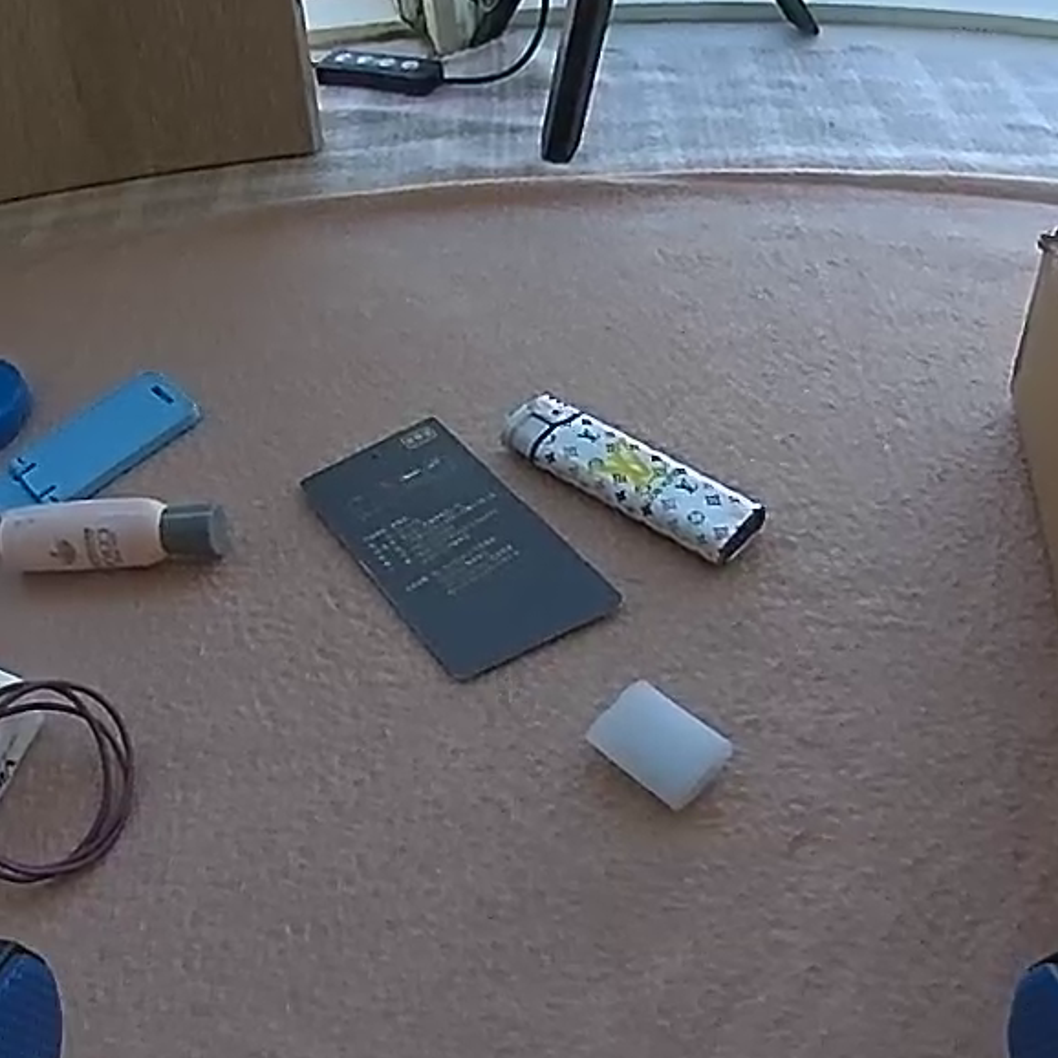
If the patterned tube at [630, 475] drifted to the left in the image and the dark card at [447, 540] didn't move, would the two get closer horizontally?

yes

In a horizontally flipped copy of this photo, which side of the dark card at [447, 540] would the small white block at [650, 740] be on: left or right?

left

